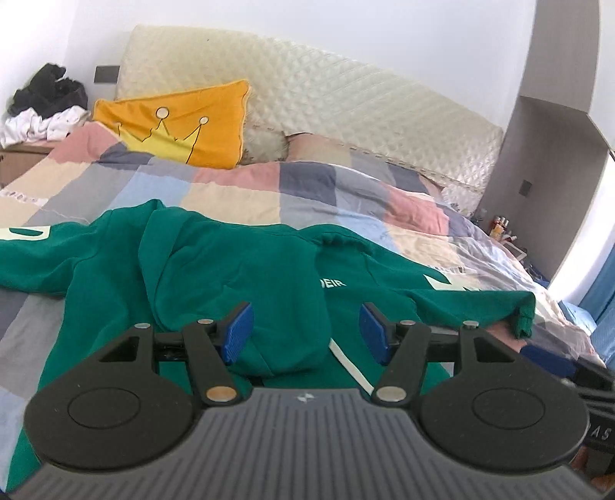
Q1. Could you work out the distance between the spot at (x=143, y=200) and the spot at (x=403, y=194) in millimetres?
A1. That's roughly 754 millimeters.

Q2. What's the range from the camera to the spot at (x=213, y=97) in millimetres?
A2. 867 millimeters from the camera.

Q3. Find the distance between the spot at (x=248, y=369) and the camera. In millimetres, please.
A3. Approximately 276 millimeters.

